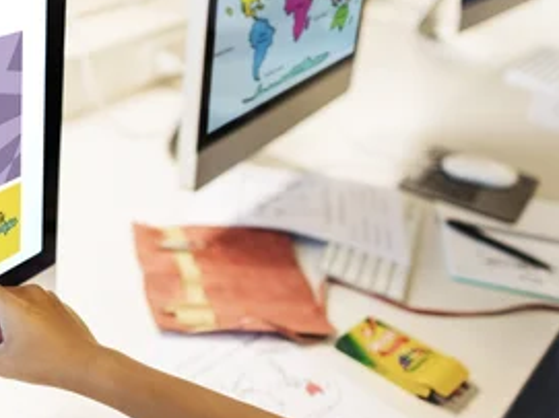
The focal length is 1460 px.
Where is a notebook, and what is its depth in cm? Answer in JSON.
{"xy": [533, 239], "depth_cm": 172.9}
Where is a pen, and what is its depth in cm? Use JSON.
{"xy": [496, 244], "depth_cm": 170.5}
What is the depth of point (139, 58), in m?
2.049
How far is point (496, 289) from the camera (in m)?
1.625
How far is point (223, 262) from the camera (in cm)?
159.6
